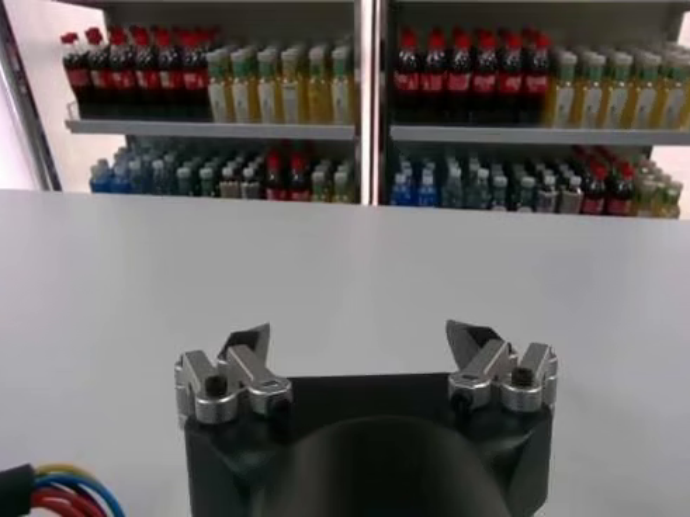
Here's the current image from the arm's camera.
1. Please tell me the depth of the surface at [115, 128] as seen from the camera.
About 1369 mm.
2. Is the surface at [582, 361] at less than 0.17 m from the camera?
No.
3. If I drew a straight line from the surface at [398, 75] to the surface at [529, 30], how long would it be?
Around 427 mm, point to point.
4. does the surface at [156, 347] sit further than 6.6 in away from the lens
Yes.
